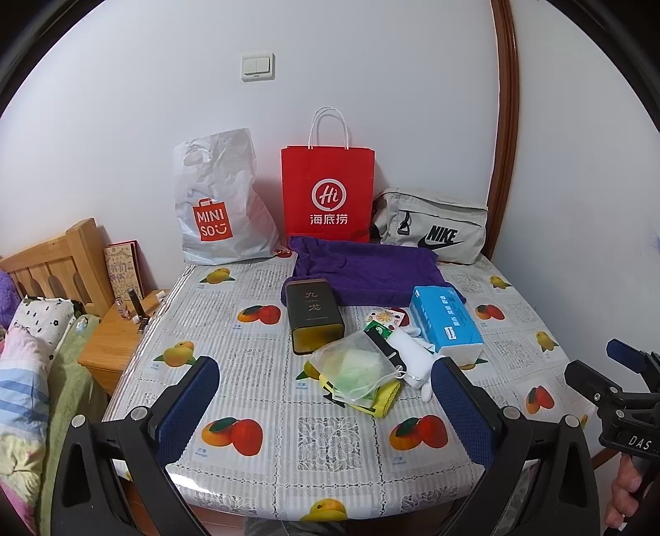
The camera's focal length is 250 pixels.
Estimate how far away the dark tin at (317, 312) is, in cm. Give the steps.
Actual span ≈ 7.9 cm
Opposite edges: (288, 318), (339, 309)
Span in pixels = √((339 - 288)² + (318 - 309)²) = 52 px
Depth = focal length × actual span / span in pixels = 250 × 7.9 / 52 = 38.0 cm
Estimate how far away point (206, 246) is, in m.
0.560
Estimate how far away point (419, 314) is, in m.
0.437
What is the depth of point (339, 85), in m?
0.532
